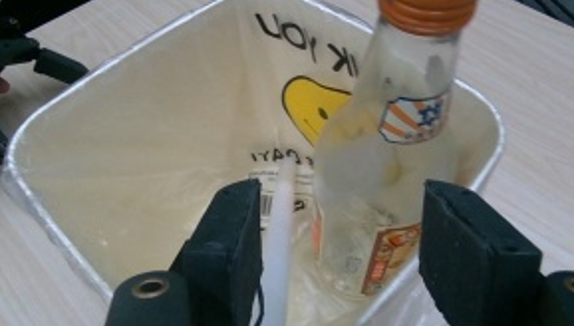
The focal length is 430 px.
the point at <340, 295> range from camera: 260 millimetres
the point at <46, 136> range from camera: 188 millimetres
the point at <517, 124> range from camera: 351 millimetres
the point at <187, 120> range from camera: 252 millimetres
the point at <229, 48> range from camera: 246 millimetres
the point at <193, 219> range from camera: 297 millimetres
